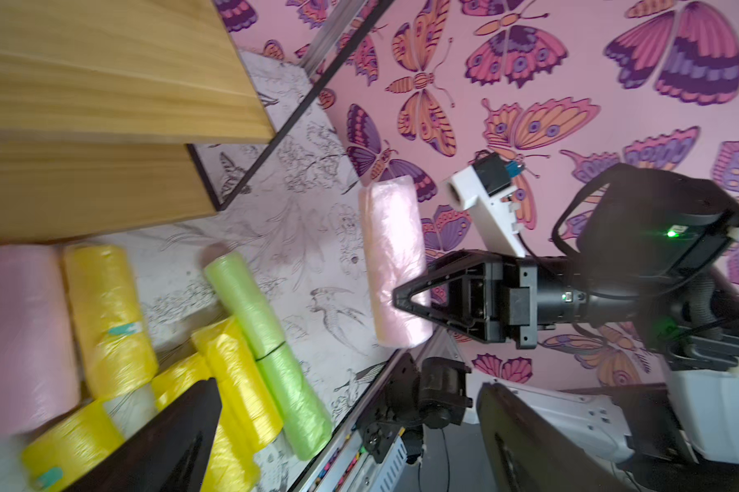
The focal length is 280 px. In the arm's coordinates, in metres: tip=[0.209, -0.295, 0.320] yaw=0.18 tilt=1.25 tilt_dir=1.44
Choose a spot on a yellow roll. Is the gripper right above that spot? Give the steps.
Yellow roll: pixel (118, 356)
Where the gripper would land: (138, 444)
Error right in the image ≈ -0.051 m
Error up in the image ≈ 0.059 m
Image right, in the arm's axes = (cos(yaw), sin(yaw)) = (cos(0.18), sin(0.18)) = (0.984, 0.179)
Image up, in the arm's axes = (-sin(yaw), cos(yaw)) = (-0.179, 0.984)
Move = error right × image right + error up × image up = -0.051 × (0.984, 0.179) + 0.059 × (-0.179, 0.984) = (-0.061, 0.049) m
Target = tip + move = (0.209, -0.295) + (-0.061, 0.049) = (0.148, -0.246) m
Distance to move = √((-0.061)² + 0.049²) = 0.078 m
Lined up (within 0.02 m)? 0.078 ≥ 0.02, so no
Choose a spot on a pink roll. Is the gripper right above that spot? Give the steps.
Pink roll: pixel (394, 251)
Where the gripper would land: (138, 444)
Error right in the image ≈ 0.079 m
Error up in the image ≈ 0.115 m
Image right, in the arm's axes = (cos(yaw), sin(yaw)) = (cos(0.18), sin(0.18)) = (0.984, 0.179)
Image up, in the arm's axes = (-sin(yaw), cos(yaw)) = (-0.179, 0.984)
Move = error right × image right + error up × image up = 0.079 × (0.984, 0.179) + 0.115 × (-0.179, 0.984) = (0.057, 0.127) m
Target = tip + move = (0.209, -0.295) + (0.057, 0.127) = (0.266, -0.168) m
Distance to move = √(0.057² + 0.127²) = 0.139 m
Lined up (within 0.02 m)? 0.139 ≥ 0.02, so no
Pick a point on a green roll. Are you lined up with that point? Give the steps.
Green roll: pixel (301, 408)
Where the gripper would land: (138, 444)
Error right in the image ≈ 0.157 m
Error up in the image ≈ 0.040 m
Image right, in the arm's axes = (cos(yaw), sin(yaw)) = (cos(0.18), sin(0.18)) = (0.984, 0.179)
Image up, in the arm's axes = (-sin(yaw), cos(yaw)) = (-0.179, 0.984)
Move = error right × image right + error up × image up = 0.157 × (0.984, 0.179) + 0.040 × (-0.179, 0.984) = (0.147, 0.067) m
Target = tip + move = (0.209, -0.295) + (0.147, 0.067) = (0.356, -0.228) m
Distance to move = √(0.147² + 0.067²) = 0.162 m
Lined up (within 0.02 m)? 0.162 ≥ 0.02, so no
